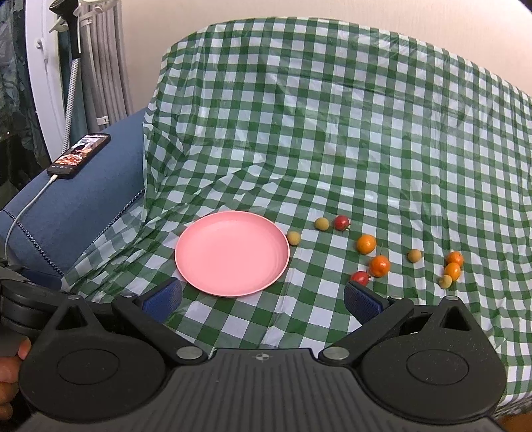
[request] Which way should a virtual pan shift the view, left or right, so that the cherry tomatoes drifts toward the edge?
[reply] left
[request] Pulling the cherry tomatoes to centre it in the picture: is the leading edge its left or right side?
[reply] left
